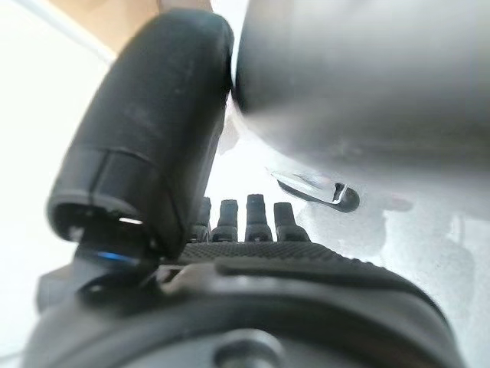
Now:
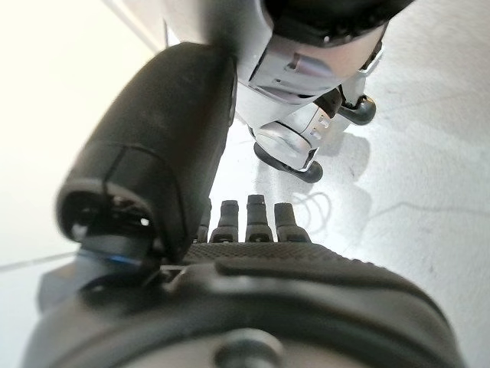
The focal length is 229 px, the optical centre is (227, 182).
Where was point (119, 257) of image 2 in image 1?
on the gripper
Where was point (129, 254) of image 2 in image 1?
on the gripper
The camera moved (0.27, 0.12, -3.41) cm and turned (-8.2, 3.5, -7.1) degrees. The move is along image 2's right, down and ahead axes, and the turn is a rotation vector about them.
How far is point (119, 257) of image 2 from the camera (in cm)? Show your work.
Same point in image 1: it moves with the camera, so can't triangulate
Depth by eye ≈ 5.1 cm
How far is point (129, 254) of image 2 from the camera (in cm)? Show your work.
Same point in image 1: it moves with the camera, so can't triangulate
Depth by eye ≈ 5.1 cm
